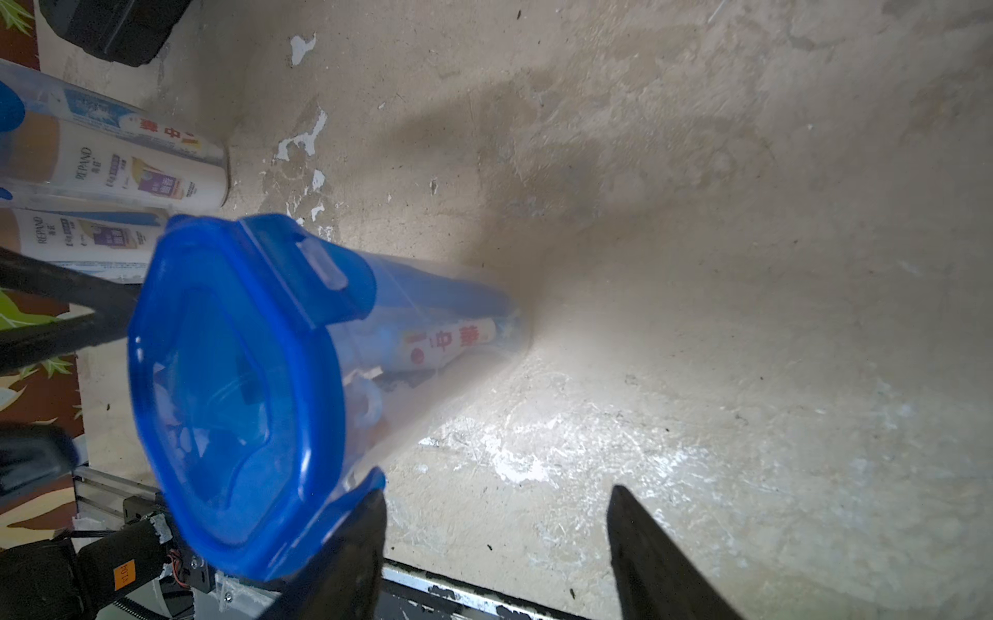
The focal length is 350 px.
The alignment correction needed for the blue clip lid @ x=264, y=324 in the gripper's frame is 2.0 in left and 2.0 in up.
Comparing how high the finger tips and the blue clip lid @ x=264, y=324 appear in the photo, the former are lower.
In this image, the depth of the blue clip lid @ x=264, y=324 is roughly 3.0 in.
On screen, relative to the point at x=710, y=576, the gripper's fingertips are higher.
